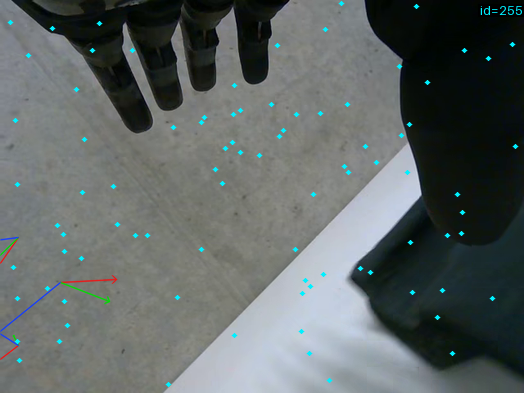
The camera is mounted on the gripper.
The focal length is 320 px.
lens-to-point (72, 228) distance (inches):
22
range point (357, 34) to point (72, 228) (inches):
33
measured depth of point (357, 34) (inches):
34
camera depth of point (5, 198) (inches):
21
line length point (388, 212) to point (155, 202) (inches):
16
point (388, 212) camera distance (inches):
20
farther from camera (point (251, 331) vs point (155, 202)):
point (155, 202)
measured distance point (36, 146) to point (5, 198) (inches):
4
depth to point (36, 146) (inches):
22
